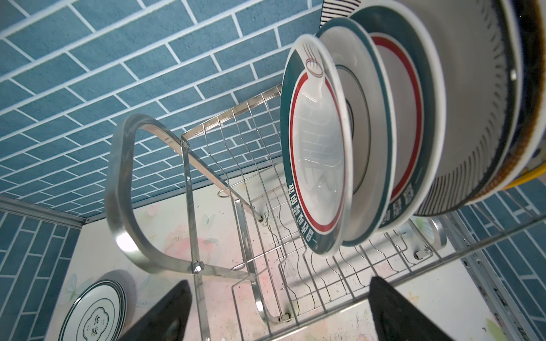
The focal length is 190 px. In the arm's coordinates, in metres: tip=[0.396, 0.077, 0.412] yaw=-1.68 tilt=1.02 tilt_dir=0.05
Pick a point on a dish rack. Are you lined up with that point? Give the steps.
Dish rack: at (124, 189)
Where the gripper would land if lowered vertically: (322, 296)
Error right in the image: about -0.120 m
Error up in the image: about 0.062 m
Image right, in the arm's axes = (cos(yaw), sin(yaw)) = (cos(-1.68), sin(-1.68)) = (-0.109, -0.994)
Image up, in the arm's axes = (-sin(yaw), cos(yaw)) = (0.994, -0.109)
Move = error right * image right + error up * image up = -0.120 * (-0.109, -0.994) + 0.062 * (0.994, -0.109) = (0.075, 0.113) m
New position = tip + move = (0.396, 0.077) + (0.075, 0.113) = (0.471, 0.190) m
Length of the move = sqrt(0.075^2 + 0.113^2) = 0.136 m
Lined up (within 0.02 m)? 0.136 >= 0.02, so no
